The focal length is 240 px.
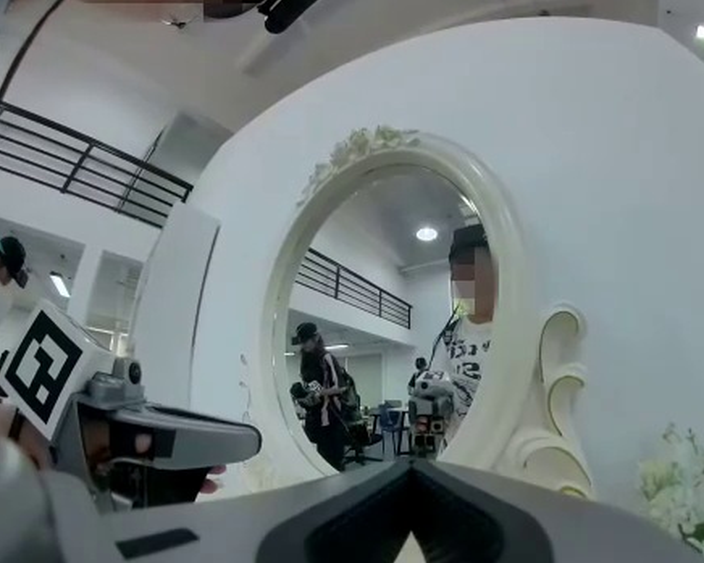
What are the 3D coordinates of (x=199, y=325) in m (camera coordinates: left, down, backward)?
(0.595, 0.143, -0.907)

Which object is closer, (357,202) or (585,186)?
(585,186)

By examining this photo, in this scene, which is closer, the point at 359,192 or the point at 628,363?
the point at 628,363

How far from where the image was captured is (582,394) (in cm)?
14.8

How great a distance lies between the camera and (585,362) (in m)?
0.159

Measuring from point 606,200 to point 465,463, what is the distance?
355 millimetres

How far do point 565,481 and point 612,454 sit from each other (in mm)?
58

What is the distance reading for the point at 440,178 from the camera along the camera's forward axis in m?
0.359

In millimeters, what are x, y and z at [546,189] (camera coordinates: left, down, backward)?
(-241, -134, -255)

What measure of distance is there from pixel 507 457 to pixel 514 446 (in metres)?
0.014

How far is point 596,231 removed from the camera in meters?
0.199

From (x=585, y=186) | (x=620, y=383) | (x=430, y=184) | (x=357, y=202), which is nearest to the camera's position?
(x=620, y=383)

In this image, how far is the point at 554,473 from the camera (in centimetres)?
12.5

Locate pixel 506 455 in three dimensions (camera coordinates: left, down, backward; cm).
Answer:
(-14.0, 16.1, -16.0)

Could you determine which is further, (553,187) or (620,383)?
(553,187)

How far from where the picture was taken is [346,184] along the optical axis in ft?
1.675

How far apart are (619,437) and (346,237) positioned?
0.527 metres

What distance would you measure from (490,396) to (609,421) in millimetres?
128

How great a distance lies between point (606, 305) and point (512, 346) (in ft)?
0.381

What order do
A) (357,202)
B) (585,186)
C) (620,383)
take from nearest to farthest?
(620,383) → (585,186) → (357,202)

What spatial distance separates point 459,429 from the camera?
205 millimetres

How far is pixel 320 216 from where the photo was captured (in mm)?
551

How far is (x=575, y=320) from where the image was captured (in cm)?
16.3
